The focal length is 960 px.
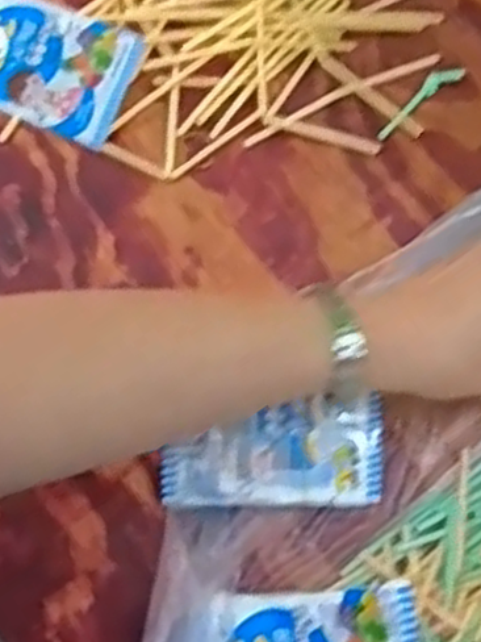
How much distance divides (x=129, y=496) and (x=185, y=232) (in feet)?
0.46

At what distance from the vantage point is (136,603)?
0.49m

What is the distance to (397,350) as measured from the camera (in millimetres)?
417

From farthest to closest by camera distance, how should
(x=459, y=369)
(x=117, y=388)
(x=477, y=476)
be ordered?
(x=477, y=476) → (x=459, y=369) → (x=117, y=388)

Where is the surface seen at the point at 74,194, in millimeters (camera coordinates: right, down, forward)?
(-91, -71, 541)

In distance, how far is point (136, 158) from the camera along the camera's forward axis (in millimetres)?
540

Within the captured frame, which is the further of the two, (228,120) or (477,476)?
(228,120)

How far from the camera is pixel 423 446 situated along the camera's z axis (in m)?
0.49

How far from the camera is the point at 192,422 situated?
403mm

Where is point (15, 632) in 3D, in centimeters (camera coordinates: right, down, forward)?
(-10.7, 14.8, 48.7)

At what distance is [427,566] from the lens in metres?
0.47

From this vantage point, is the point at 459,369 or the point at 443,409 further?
the point at 443,409

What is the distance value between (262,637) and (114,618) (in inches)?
3.00

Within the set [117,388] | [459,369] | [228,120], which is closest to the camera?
[117,388]

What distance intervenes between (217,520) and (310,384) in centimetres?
11.3

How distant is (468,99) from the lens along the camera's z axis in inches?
21.35

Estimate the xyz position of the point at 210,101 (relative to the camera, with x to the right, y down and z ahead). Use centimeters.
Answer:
(-1.6, -12.4, 54.1)

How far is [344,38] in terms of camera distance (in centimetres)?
54.5

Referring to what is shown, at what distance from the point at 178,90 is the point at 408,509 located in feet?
0.85

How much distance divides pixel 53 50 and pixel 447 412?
0.965 feet

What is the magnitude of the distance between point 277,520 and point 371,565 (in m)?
0.05

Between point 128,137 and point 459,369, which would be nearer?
point 459,369

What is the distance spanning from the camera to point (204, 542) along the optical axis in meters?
0.48
